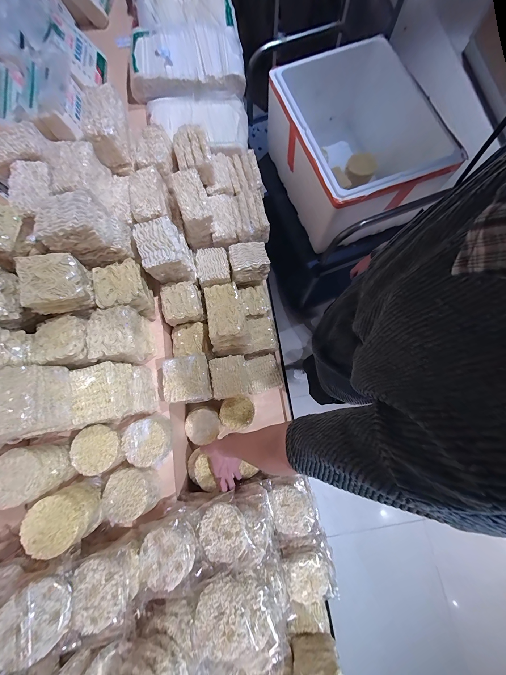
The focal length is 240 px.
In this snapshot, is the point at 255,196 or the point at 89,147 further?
the point at 255,196

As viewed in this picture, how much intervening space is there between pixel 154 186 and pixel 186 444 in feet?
2.628

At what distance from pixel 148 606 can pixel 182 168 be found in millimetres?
1149

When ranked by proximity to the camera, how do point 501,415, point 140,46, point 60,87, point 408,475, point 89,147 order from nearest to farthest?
point 501,415
point 408,475
point 89,147
point 60,87
point 140,46

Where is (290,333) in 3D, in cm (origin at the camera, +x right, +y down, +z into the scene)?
(25.1, -2.5, 162.3)

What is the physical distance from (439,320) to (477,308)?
1.08 inches

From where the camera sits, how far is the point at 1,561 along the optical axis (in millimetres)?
536

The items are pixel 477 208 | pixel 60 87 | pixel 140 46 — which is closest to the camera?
pixel 477 208

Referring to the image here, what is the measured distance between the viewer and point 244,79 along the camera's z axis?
3.015 ft

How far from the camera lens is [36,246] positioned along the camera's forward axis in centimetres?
58.6

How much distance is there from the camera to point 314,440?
300 millimetres

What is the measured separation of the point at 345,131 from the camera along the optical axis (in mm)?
1138

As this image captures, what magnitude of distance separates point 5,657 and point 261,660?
44.6cm

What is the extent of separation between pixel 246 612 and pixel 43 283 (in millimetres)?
814

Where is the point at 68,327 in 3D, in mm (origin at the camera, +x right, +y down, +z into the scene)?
(-438, -23, 577)

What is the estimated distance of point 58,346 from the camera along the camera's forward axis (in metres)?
0.563

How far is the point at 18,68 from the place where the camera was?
2.542ft

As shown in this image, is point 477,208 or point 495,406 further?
point 477,208

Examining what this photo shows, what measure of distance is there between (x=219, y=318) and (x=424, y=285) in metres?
0.552

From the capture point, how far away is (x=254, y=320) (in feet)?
2.862

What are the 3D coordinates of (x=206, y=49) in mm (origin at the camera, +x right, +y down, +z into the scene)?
(-169, -1055, 888)

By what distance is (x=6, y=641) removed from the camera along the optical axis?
41.6 centimetres

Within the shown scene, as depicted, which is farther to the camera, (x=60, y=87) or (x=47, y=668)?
(x=60, y=87)
